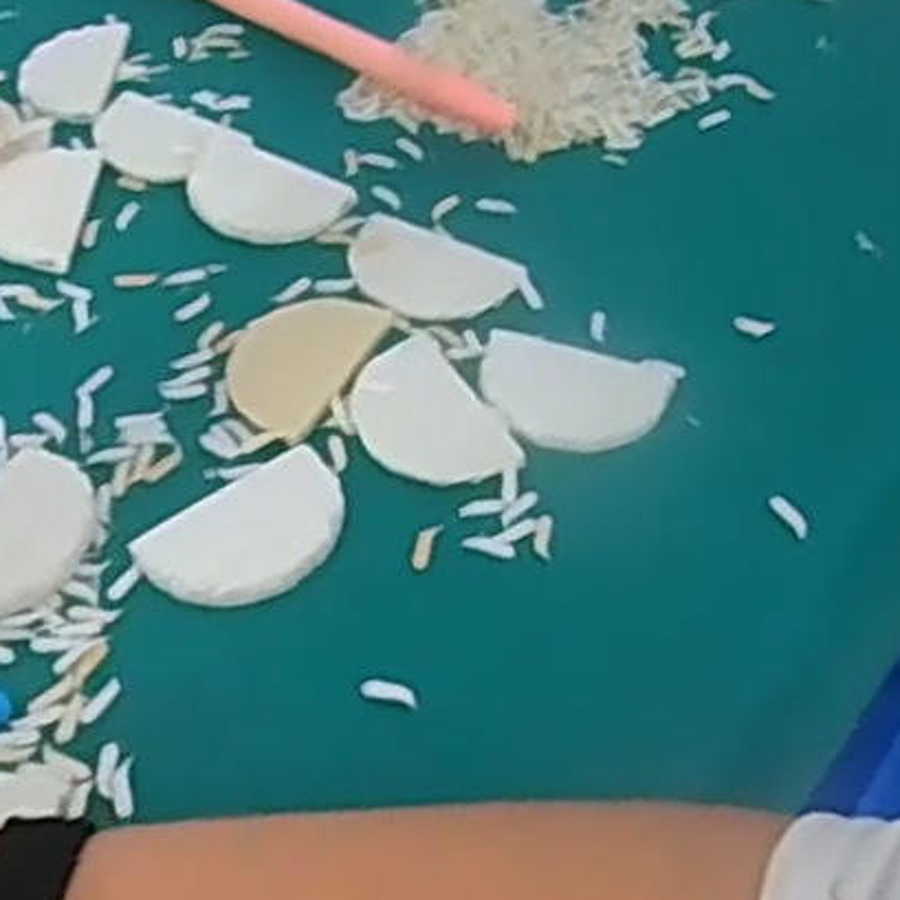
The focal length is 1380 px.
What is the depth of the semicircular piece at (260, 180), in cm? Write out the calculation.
Edges: (196, 157), (335, 225)
True size ≈ 6.3 cm
Apparent size = √((335 - 196)² + (225 - 157)²) = 155 px
Distance from the camera = focal length · true size / apparent size = 1380 · 6.3 / 155 = 56.1 cm
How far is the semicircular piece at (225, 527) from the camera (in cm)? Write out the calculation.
Edges: (148, 582), (337, 474)
True size ≈ 7.1 cm
Apparent size = √((337 - 148)² + (582 - 474)²) = 218 px
Distance from the camera = focal length · true size / apparent size = 1380 · 7.1 / 218 = 44.9 cm
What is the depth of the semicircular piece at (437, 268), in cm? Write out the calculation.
Edges: (356, 234), (527, 291)
True size ≈ 7.0 cm
Apparent size = √((527 - 356)² + (291 - 234)²) = 180 px
Distance from the camera = focal length · true size / apparent size = 1380 · 7.0 / 180 = 53.7 cm
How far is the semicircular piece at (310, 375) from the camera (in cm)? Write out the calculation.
Edges: (351, 299), (253, 428)
True size ≈ 5.9 cm
Apparent size = √((351 - 253)² + (428 - 299)²) = 162 px
Distance from the camera = focal length · true size / apparent size = 1380 · 5.9 / 162 = 50.3 cm
